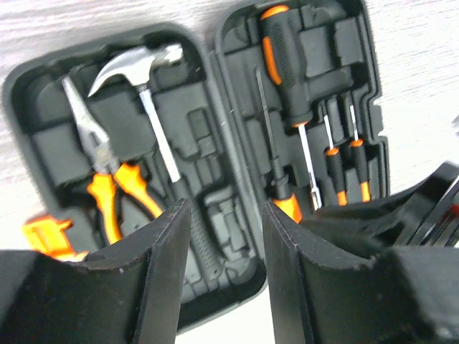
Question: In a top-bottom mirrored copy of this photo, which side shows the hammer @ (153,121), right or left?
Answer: left

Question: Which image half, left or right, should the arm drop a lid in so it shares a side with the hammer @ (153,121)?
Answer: left

